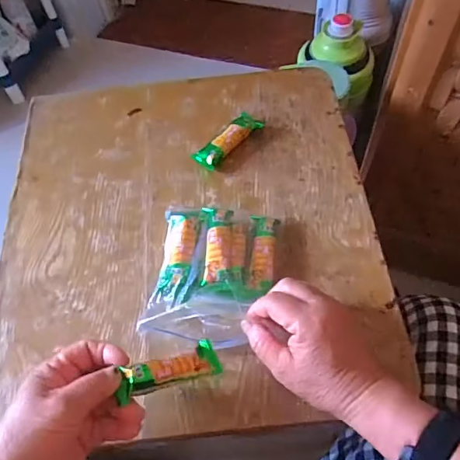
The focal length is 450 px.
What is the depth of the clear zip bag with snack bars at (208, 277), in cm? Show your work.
Endpoints: (226, 210), (196, 341)
True size ≈ 13.0 cm
Size in the image = sqrt((226 - 196)^2 + (341 - 210)^2) = 134 px
Distance from the camera = focal length * true size / size in the image = 450 * 13.0 / 134 = 43.7 cm
